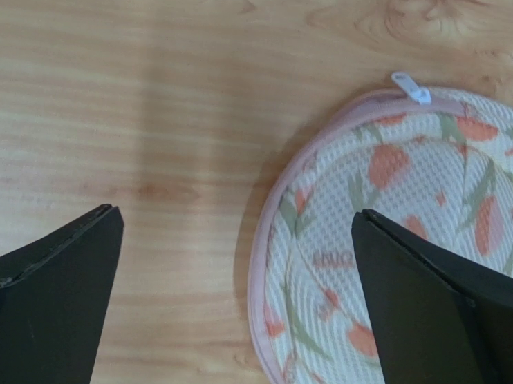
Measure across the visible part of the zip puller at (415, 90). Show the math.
Real size ≈ 2.3 cm
Edges: (392, 73), (430, 102)
Size in the image = √((430 − 392)² + (102 − 73)²) = 48 px
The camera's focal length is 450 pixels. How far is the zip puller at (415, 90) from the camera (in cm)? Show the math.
Distance from the camera = focal length × real size ÷ size in the image = 450 × 2.3 ÷ 48 = 21.6 cm
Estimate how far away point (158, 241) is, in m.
0.21
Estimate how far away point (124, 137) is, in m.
0.20
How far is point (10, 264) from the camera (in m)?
0.09
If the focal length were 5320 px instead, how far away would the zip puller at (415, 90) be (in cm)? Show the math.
Distance from the camera = focal length × real size ÷ size in the image = 5320 × 2.3 ÷ 48 = 254.9 cm
